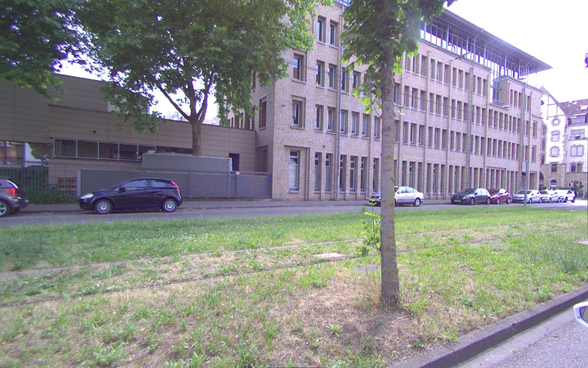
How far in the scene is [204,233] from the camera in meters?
7.28

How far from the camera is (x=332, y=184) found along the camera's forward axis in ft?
79.3

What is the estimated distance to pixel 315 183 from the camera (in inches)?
942

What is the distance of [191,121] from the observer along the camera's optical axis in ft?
62.3

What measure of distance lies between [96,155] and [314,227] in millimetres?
16435

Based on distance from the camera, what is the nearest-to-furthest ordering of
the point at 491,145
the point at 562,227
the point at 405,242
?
the point at 405,242 → the point at 562,227 → the point at 491,145

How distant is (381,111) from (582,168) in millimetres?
89075

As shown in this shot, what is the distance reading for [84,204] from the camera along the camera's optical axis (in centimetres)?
1217

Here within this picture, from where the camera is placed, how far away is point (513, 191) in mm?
32912

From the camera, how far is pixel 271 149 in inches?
837

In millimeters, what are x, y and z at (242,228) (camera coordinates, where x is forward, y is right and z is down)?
(8541, -1518, 1131)

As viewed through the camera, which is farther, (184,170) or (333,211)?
(184,170)

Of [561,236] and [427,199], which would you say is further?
[427,199]

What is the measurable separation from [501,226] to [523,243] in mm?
5027

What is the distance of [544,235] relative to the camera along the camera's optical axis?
28.9 feet

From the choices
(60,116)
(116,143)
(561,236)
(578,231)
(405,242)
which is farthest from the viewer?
(116,143)

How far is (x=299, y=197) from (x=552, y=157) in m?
76.4

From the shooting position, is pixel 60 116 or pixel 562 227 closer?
pixel 562 227

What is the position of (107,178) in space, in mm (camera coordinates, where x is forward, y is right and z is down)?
(16218, -10154, -404)

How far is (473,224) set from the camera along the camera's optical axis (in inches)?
438

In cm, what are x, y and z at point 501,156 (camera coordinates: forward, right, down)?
(3817, 2595, -365)

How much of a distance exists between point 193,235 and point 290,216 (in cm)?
487

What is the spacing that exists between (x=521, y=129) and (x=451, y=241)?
43906 millimetres
